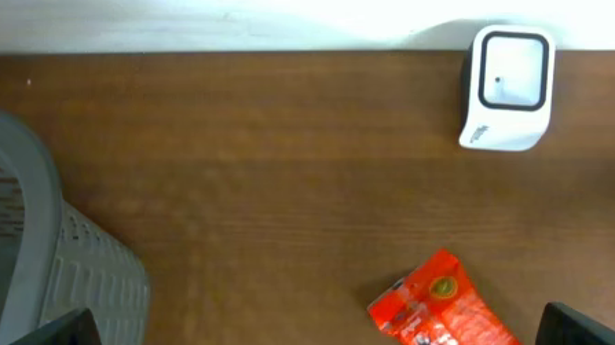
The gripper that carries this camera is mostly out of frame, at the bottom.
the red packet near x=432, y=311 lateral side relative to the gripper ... right
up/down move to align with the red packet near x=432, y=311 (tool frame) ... down: 255mm
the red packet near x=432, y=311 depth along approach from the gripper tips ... 276mm
